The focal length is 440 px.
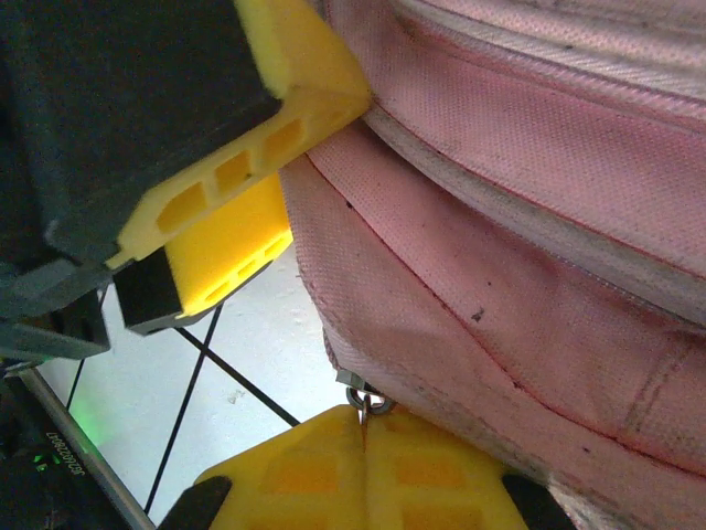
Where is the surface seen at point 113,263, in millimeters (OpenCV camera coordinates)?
(-40, -1, 72)

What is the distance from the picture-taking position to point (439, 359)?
0.246 ft

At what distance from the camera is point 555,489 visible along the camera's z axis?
0.064 metres

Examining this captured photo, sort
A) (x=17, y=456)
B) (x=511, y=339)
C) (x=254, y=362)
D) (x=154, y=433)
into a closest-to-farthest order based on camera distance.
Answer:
1. (x=511, y=339)
2. (x=254, y=362)
3. (x=154, y=433)
4. (x=17, y=456)

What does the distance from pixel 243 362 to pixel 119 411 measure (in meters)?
0.105

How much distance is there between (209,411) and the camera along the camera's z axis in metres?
0.212

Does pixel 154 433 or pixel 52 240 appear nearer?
pixel 52 240

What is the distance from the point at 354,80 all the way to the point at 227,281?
0.234 feet

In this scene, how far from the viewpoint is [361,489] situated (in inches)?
2.38

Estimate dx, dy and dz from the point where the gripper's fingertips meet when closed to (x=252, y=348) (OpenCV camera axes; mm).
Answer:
(-48, 2, 107)

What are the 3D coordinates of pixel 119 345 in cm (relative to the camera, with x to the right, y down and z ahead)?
(-13.8, 4.5, 25.7)

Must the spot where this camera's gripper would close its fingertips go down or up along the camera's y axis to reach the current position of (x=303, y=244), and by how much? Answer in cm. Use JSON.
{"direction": "up", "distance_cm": 3.9}

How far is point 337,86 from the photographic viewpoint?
0.081m

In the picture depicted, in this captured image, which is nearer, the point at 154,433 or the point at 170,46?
the point at 170,46

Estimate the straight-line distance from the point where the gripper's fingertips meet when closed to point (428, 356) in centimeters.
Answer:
2.8

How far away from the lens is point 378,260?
84 mm

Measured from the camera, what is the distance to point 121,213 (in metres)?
0.062

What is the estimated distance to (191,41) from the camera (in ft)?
0.209

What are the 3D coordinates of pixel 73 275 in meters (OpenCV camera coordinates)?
(-0.043, 0.001, 0.066)

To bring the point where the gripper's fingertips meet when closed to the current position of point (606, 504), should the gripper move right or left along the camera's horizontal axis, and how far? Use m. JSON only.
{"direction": "right", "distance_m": 0.033}

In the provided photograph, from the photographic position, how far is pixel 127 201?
0.061m

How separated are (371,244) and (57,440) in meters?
0.291

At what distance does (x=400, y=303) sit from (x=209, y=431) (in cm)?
16.8

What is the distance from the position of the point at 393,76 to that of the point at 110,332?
0.798 ft

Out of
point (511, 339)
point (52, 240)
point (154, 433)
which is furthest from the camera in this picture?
point (154, 433)

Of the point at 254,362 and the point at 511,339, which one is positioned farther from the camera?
the point at 254,362

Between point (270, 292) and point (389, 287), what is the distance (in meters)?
0.123
